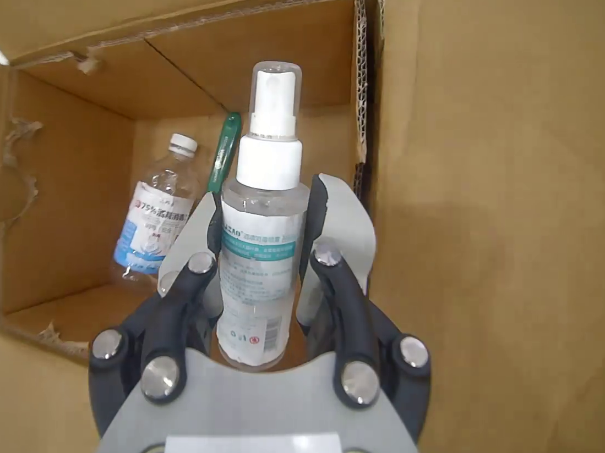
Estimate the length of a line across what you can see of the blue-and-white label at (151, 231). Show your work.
Real span ~ 8.7 cm
Edges: (138, 271), (165, 192)
Apparent span = sqrt((165 - 138)**2 + (271 - 192)**2) = 83 px
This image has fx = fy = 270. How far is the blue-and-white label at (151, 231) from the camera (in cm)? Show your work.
Distance from the camera = focal length * real span / apparent span = 270 * 8.7 / 83 = 28.3 cm
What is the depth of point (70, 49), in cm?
20.1
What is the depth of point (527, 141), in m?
0.096
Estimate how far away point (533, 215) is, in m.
0.093
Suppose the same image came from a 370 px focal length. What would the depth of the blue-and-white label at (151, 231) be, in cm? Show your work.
Distance from the camera = focal length * real span / apparent span = 370 * 8.7 / 83 = 38.8 cm
